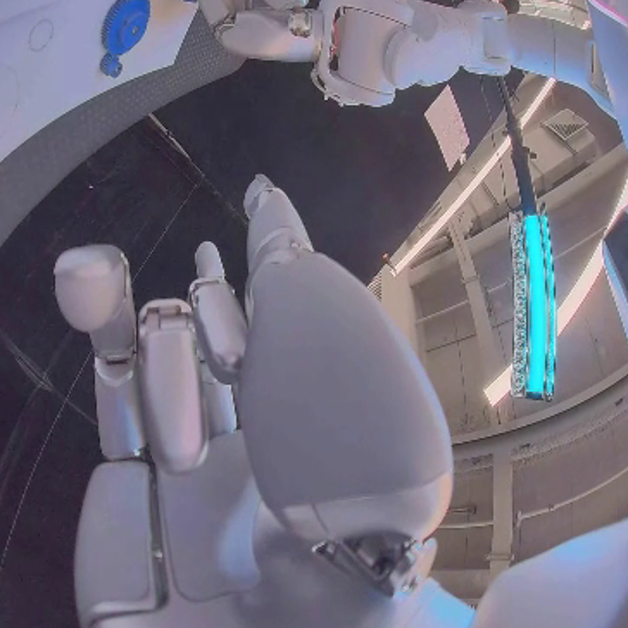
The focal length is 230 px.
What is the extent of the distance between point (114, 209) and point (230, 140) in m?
0.524

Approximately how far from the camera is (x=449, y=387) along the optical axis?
259.6cm

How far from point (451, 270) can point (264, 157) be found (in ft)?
9.019

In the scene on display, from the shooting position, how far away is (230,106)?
0.751m

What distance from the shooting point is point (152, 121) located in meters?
0.628

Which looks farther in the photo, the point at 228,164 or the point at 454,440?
the point at 454,440

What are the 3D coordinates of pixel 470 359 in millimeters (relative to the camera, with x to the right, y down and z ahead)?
(1896, 469, 2503)

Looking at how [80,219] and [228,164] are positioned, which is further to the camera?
[228,164]

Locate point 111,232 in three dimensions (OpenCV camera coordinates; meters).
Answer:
(-0.652, -0.204, 0.543)

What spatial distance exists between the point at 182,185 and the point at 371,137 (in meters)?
0.848

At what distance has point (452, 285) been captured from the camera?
2732 millimetres

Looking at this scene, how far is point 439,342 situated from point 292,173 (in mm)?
2630

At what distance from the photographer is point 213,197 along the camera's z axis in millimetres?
879

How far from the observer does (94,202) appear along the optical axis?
1.584 feet

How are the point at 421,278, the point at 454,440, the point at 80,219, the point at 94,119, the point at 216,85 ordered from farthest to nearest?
1. the point at 421,278
2. the point at 454,440
3. the point at 216,85
4. the point at 80,219
5. the point at 94,119

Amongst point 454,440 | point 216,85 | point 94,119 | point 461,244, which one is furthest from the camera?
point 461,244

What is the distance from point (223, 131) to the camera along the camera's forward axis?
0.796m

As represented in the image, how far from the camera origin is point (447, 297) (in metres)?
2.749

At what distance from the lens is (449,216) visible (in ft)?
6.967

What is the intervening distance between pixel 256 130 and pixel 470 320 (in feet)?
9.408

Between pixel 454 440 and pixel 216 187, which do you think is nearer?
pixel 216 187

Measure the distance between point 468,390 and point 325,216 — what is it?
98.77 inches

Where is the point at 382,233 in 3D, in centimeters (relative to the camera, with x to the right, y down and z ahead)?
(36.2, -32.7, 116.5)
